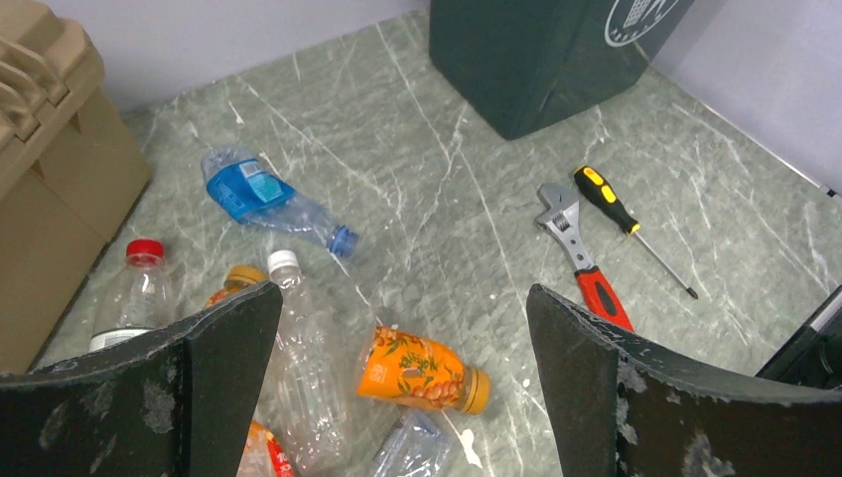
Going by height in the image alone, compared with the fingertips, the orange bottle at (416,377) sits lower.
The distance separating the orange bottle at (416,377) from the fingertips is 22.3 centimetres.
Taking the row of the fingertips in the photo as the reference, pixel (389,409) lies below it.
